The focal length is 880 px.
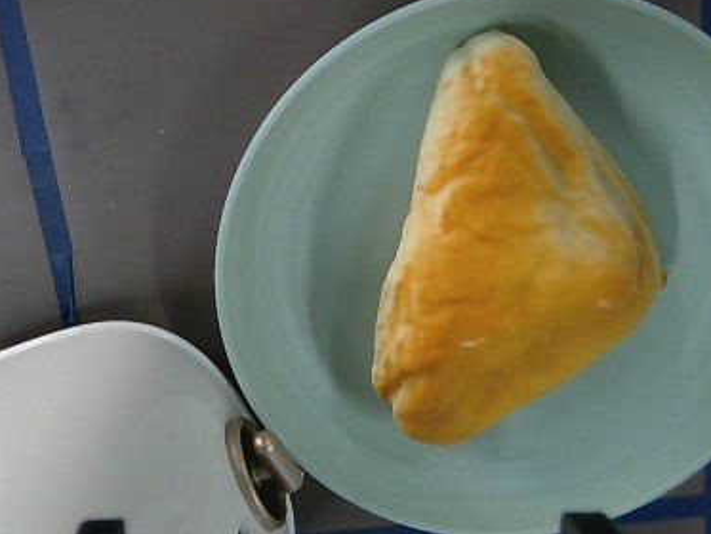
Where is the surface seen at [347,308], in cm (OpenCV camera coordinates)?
(-0.3, 1.5, 32.9)

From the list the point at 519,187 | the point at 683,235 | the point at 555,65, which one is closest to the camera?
the point at 519,187

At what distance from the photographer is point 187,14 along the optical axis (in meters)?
0.295

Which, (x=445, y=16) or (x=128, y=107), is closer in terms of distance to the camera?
(x=445, y=16)

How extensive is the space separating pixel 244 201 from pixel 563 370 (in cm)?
12.3

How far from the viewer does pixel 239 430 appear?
0.989ft

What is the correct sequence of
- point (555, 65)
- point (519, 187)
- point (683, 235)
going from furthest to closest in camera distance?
point (683, 235) > point (555, 65) > point (519, 187)

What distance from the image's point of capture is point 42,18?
0.964 feet

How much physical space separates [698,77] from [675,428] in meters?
0.128

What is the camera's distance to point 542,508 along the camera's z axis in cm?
34.1

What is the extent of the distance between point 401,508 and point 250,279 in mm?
104

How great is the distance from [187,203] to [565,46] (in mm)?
141

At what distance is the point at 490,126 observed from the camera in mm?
271

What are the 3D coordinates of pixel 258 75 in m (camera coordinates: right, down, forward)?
(-0.034, -0.067, 0.303)

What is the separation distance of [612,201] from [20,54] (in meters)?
0.206

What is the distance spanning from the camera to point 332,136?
30.1cm

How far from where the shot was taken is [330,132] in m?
0.300

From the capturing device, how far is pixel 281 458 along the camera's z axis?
0.299 metres

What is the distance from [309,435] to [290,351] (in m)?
0.032

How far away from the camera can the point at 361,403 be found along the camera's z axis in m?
0.340

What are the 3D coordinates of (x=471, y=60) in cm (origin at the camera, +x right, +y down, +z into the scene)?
(3.6, -6.5, 27.8)

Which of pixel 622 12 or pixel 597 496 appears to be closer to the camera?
pixel 622 12

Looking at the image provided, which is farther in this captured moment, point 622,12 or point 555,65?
point 555,65
